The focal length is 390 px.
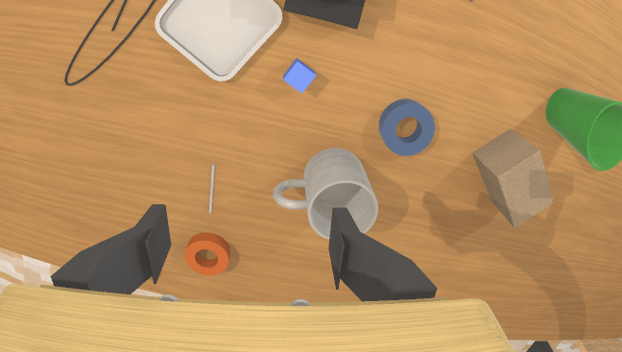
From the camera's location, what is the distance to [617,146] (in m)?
0.381

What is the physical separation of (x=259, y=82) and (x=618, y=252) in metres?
0.734

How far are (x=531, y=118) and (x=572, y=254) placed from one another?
29.8 centimetres

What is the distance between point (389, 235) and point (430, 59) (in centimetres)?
23.9

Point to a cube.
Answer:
(299, 75)

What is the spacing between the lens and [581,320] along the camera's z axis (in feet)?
2.189

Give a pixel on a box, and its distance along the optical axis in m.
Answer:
[322, 2], 0.353 m

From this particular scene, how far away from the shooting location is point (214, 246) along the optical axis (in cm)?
48.9

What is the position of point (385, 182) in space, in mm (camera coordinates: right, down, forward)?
(94, 8, 484)

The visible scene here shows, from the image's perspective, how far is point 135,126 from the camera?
42.8 cm

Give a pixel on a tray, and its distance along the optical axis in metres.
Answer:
(218,18), 0.380 metres

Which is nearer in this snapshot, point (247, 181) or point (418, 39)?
point (418, 39)

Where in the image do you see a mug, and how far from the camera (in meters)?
(341, 195), 0.483 meters

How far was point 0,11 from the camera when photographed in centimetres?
34.2

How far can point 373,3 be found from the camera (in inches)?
15.24

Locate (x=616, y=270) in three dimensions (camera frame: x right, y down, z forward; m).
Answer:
(0.638, 0.188, 0.610)

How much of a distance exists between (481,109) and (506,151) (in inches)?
2.35

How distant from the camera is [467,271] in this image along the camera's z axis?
56.4cm

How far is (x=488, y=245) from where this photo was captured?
1.781ft
